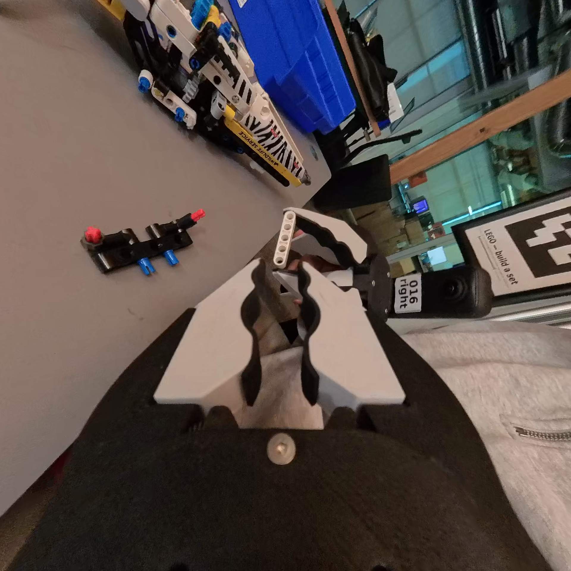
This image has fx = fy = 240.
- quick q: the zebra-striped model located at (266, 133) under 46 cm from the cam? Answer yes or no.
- yes
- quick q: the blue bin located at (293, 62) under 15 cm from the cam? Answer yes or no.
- no
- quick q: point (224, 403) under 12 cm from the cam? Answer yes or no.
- yes
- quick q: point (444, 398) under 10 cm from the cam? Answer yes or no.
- yes
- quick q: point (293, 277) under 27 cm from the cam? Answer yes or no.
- yes
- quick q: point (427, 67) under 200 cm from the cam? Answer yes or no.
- no
